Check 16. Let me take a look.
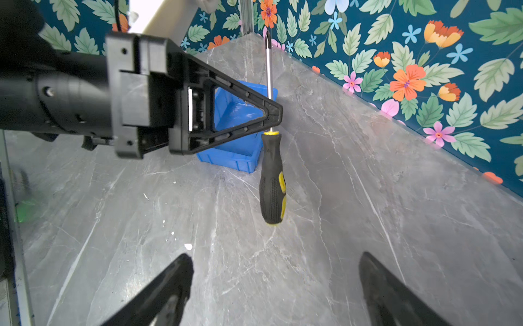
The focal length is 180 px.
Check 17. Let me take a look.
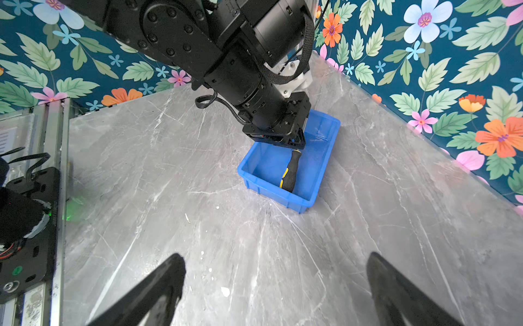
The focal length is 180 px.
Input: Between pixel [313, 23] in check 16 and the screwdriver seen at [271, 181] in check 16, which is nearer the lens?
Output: the screwdriver seen at [271, 181] in check 16
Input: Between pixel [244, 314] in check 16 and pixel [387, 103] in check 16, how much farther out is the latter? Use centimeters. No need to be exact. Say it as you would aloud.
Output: twenty-three centimetres
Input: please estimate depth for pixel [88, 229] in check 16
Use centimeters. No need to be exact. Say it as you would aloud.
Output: thirty centimetres
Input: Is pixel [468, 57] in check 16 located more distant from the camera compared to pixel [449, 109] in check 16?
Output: no
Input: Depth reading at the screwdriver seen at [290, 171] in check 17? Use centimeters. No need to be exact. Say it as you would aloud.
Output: thirty-three centimetres
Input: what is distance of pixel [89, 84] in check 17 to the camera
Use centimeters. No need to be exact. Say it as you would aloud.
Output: forty-five centimetres
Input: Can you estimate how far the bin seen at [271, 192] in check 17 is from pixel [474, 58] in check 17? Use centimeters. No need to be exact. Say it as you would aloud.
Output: forty-five centimetres
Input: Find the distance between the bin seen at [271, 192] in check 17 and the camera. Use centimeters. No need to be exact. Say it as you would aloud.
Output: twenty-eight centimetres
